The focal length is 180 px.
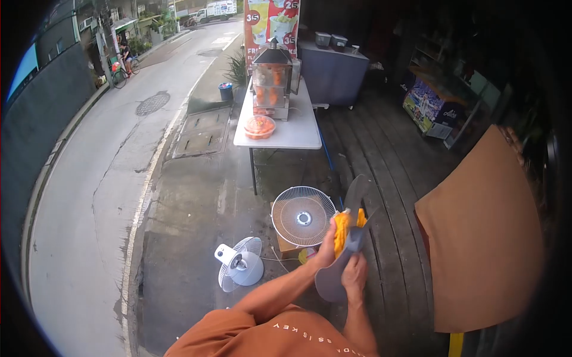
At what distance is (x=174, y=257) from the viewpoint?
139.3 cm

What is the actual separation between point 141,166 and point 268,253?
2.21 metres

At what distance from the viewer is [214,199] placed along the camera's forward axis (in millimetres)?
1763

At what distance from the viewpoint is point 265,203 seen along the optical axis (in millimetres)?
1707

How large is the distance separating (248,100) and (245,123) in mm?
356

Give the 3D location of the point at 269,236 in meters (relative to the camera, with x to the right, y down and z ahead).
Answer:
(-0.074, 0.527, 1.541)

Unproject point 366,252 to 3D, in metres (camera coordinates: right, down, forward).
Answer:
(0.775, 0.665, 1.369)

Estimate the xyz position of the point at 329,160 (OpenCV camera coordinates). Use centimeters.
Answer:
(58.4, -18.3, 200.9)

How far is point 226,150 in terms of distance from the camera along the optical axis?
2.18 meters

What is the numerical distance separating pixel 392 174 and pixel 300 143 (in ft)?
4.12

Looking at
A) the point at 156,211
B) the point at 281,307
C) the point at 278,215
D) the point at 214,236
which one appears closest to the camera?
the point at 281,307

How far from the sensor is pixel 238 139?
1.19 meters

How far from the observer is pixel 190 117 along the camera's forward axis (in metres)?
2.80

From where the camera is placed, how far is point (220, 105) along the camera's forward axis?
2.74 meters

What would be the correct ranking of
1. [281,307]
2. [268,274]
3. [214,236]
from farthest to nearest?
[214,236] > [268,274] > [281,307]

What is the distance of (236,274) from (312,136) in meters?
1.16

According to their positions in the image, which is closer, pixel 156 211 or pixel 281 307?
pixel 281 307

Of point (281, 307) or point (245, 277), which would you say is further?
point (245, 277)

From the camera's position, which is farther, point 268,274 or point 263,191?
point 263,191

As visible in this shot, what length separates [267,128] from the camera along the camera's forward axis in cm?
120.2

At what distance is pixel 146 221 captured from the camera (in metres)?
1.69

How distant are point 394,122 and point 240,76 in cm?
241.0

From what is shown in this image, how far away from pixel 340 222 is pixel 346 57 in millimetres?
2213
